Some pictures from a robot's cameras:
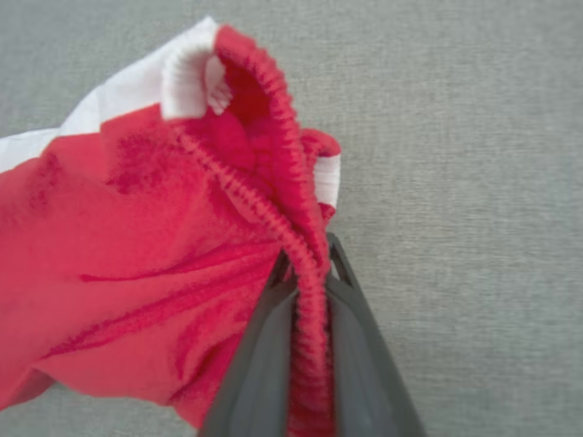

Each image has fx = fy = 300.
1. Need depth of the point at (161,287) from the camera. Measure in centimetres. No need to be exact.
Looks like 14 cm.
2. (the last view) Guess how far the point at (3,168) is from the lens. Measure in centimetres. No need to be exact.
The camera is 18 cm from the point at (3,168).
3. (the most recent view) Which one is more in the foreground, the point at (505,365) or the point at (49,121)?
The point at (505,365) is the nearer one.
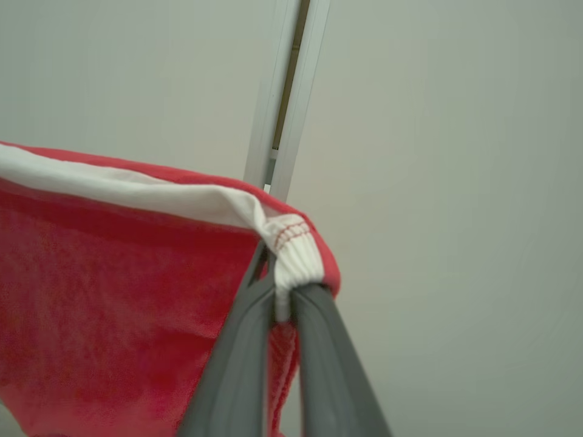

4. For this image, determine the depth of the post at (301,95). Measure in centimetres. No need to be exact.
The depth is 48 cm.
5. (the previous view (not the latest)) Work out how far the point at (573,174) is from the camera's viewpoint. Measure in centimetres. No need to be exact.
That's 13 cm.
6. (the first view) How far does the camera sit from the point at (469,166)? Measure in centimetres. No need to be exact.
I'd say 14 cm.
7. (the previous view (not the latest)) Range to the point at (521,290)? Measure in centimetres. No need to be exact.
Estimated at 12 cm.
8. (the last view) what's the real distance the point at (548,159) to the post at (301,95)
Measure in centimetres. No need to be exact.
They're about 37 cm apart.
